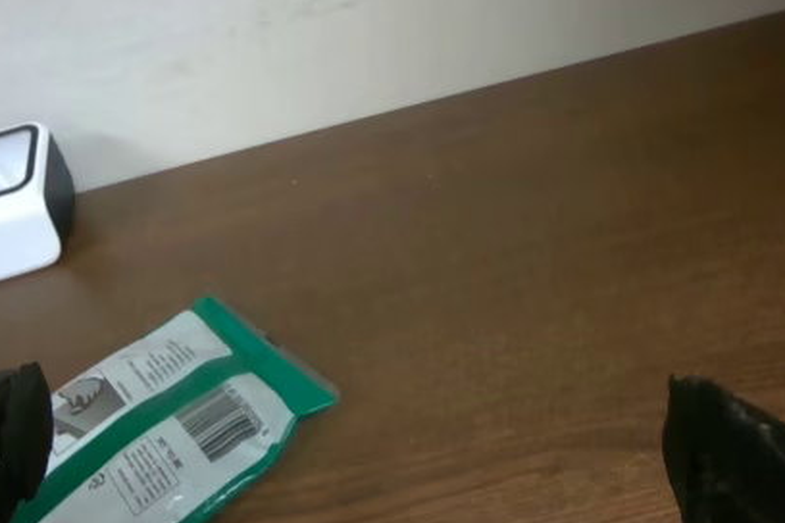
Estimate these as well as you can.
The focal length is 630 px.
Query: does the packet fall within 17 in of gripper tips
Write 1 for yes and 0 for no.
Result: 1
